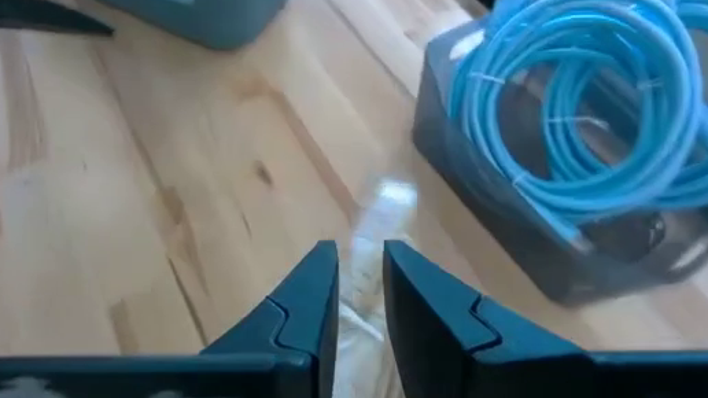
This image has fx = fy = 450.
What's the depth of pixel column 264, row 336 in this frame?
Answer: The camera is 62 mm from pixel column 264, row 336.
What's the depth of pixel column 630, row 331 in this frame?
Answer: The camera is 300 mm from pixel column 630, row 331.
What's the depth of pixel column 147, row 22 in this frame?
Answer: The camera is 387 mm from pixel column 147, row 22.
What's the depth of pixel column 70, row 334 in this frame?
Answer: The camera is 256 mm from pixel column 70, row 334.
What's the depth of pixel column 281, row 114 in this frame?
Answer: The camera is 355 mm from pixel column 281, row 114.
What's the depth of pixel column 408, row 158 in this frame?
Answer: The camera is 347 mm from pixel column 408, row 158.
